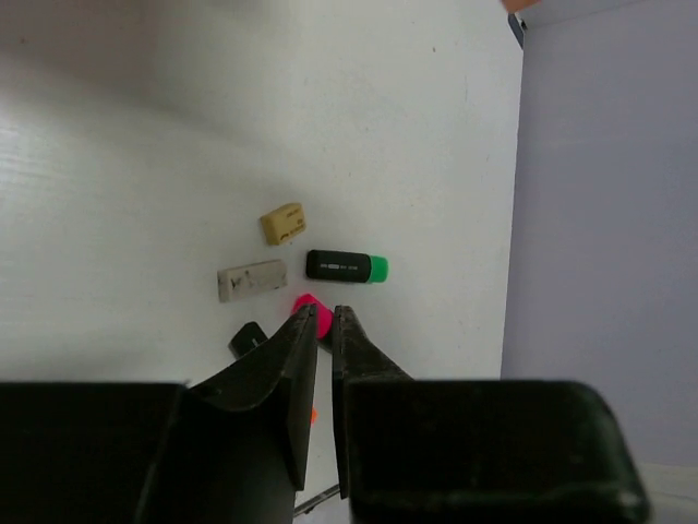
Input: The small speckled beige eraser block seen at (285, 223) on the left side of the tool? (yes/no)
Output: Yes.
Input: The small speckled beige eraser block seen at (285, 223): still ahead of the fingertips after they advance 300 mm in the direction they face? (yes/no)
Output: No.
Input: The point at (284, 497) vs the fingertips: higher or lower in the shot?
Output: Lower.
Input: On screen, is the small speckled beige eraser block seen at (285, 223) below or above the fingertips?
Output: Above.
